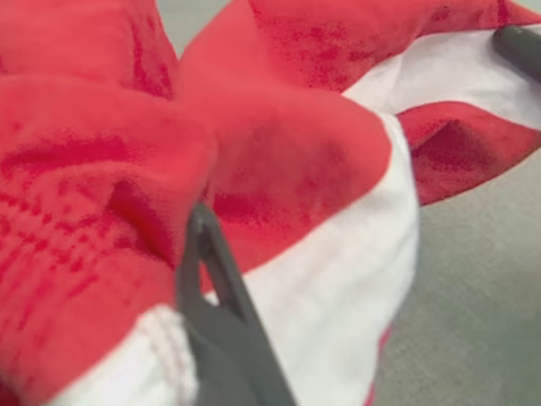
- Which one is closer to the lens, pixel (522, 84) or pixel (499, 302), in this image?
(A) pixel (522, 84)
(B) pixel (499, 302)
- A
- i need the depth for pixel (449, 238)
(A) 35.5 cm
(B) 17.9 cm
- A
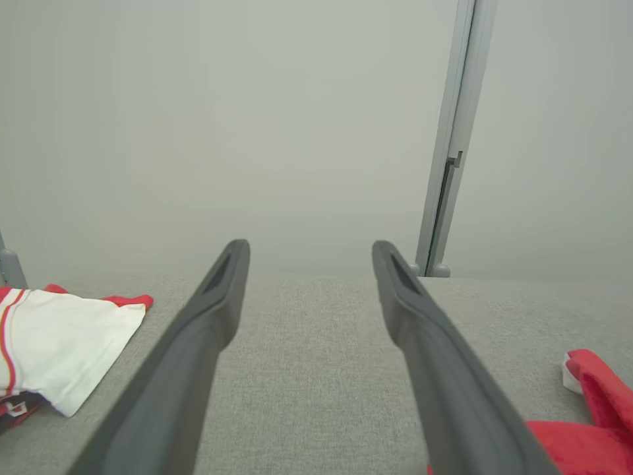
- Which one is closer to the lens, pixel (622, 31) or pixel (550, 279), in this image?
(A) pixel (622, 31)
(B) pixel (550, 279)
- A
- i need the depth for pixel (33, 233)
(A) 73.6 cm
(B) 35.9 cm
(C) 51.4 cm
(D) 105.3 cm
- A
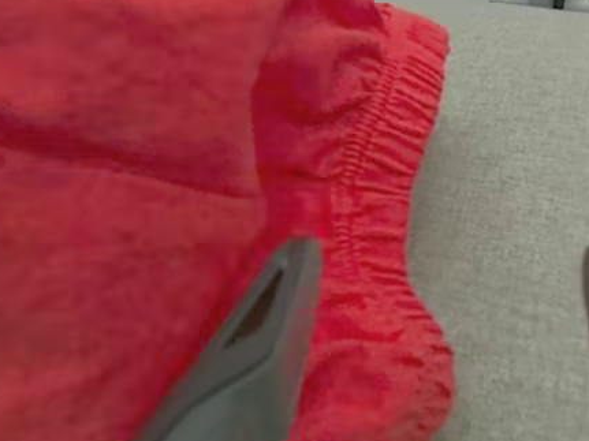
- Which one is closer to the lens, pixel (92, 22) or pixel (440, 148), in this image?
(A) pixel (440, 148)
(B) pixel (92, 22)
- B
- i need the depth for pixel (254, 326)
(A) 9.2 cm
(B) 5.9 cm
(C) 22.7 cm
(D) 14.4 cm
- A
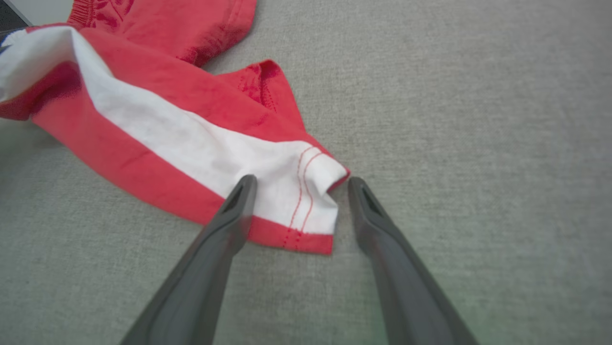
- Which one is closer to the lens, pixel (488, 255) or pixel (562, 89), in this image?
(A) pixel (562, 89)
(B) pixel (488, 255)
- B
- i need the depth for pixel (159, 50)
(A) 8.8 cm
(B) 14.4 cm
- B
